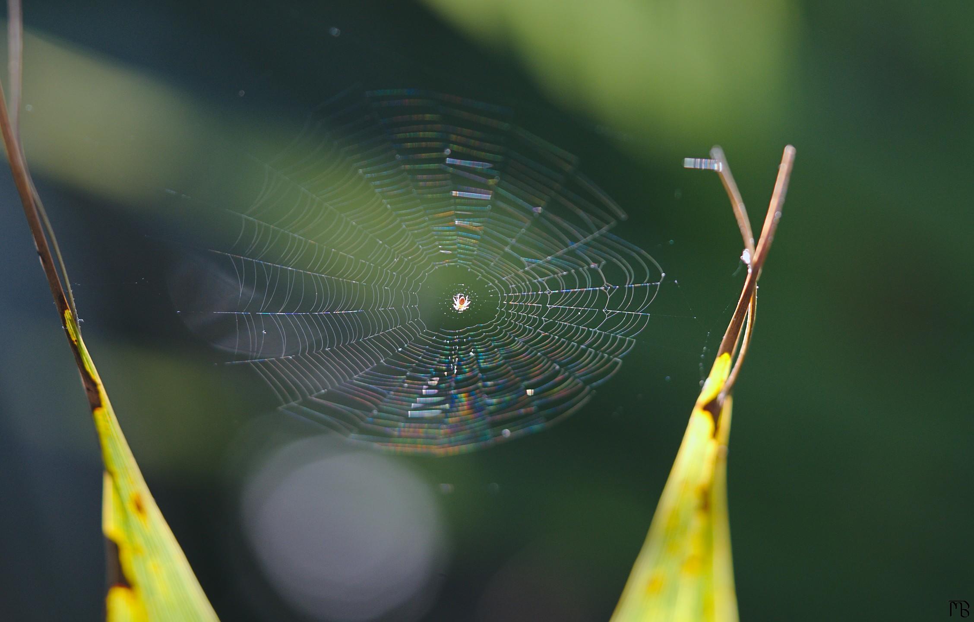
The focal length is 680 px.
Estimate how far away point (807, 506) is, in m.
0.087
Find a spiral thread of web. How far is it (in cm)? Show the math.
Position in the image: (380, 253)
Opposite edges: (204, 253), (653, 296)
Span in pixels = √((653 - 204)² + (296 - 253)²) = 451 px
Actual span ≈ 6.2 cm
Distance = focal length · actual span / span in pixels = 680 · 6.2 / 451 = 9.3 cm
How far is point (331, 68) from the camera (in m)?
0.091
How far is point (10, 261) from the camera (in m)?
0.087
